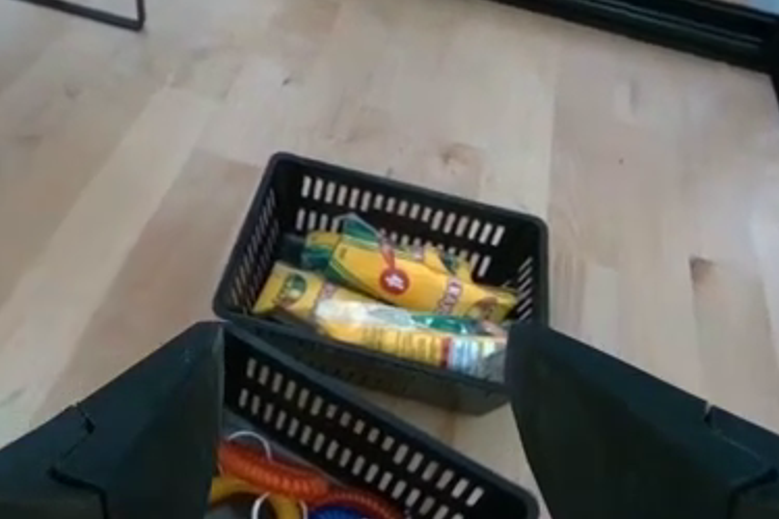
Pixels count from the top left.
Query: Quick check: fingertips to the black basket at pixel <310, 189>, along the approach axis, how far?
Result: 26.9 centimetres
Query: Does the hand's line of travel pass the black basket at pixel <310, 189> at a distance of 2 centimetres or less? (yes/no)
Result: no
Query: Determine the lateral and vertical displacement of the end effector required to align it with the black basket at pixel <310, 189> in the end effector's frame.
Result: left: 0.6 centimetres, down: 5.5 centimetres
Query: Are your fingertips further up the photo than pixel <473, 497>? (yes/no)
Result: yes
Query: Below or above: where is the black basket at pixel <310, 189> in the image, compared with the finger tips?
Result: above
